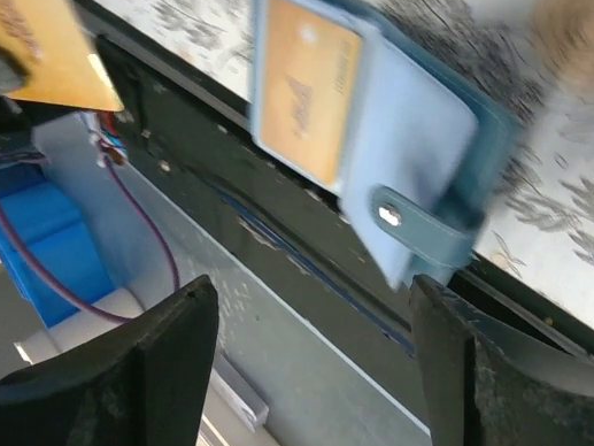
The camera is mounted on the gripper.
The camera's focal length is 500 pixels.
Question: How far from the camera would you say point (545, 217) is? Measure in mm. Answer in JSON.
Answer: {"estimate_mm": 193}

Question: Which has the lower depth value, point (549, 58) or point (221, 221)? Answer in JSON.
Answer: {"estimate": "point (549, 58)"}

Question: In this picture, how far from the camera is point (17, 154)? Measure in mm. Answer in JSON.
Answer: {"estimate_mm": 748}

Question: Which one is more distant from the lens: point (293, 287) or point (267, 438)? Answer in JSON.
Answer: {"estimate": "point (267, 438)"}

